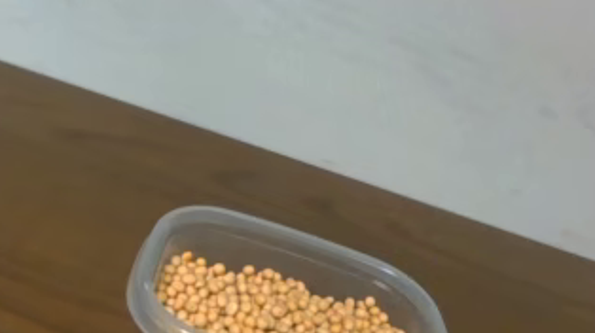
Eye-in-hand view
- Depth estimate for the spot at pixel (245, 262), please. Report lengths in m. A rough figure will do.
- 0.34 m
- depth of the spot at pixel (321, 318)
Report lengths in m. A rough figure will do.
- 0.32 m
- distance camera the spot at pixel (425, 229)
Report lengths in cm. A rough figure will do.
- 60 cm
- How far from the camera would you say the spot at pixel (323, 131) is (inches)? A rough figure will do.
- 25 in
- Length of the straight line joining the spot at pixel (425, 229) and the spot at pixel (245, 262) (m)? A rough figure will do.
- 0.30 m
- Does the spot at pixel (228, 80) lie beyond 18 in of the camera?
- yes
